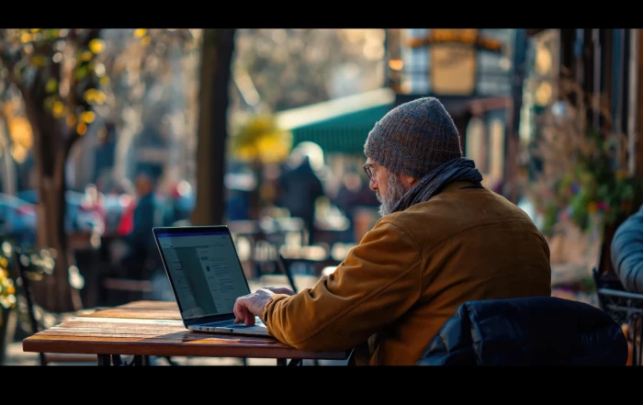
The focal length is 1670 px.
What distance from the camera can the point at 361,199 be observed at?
116ft

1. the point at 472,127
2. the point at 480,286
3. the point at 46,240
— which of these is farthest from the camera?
the point at 472,127

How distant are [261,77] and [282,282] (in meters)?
52.8

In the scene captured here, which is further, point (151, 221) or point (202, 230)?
point (151, 221)

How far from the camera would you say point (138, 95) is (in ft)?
165

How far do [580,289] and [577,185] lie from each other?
2.02 meters

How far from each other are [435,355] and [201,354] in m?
0.92

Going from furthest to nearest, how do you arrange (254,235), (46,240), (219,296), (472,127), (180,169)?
(180,169) > (472,127) > (254,235) > (46,240) > (219,296)

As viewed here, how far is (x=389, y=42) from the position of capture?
73.1 ft

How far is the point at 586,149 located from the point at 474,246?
9.32 meters

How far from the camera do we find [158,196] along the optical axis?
39.4 m

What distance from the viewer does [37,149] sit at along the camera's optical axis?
1828 centimetres

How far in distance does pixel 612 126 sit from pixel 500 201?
9.99m

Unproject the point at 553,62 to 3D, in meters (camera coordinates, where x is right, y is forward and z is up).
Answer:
(3.15, 22.63, 1.90)

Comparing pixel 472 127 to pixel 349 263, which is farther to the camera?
pixel 472 127

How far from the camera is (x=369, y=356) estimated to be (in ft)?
19.0

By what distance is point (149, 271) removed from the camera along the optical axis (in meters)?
19.1

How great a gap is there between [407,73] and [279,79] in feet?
187

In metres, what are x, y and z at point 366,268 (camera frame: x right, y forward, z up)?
(0.14, 5.12, -0.20)

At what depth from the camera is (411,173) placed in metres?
5.59

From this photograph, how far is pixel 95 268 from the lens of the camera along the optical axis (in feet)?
63.1

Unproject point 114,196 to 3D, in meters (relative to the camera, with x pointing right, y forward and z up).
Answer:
(-4.96, 39.89, 0.13)

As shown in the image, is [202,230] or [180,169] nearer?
[202,230]
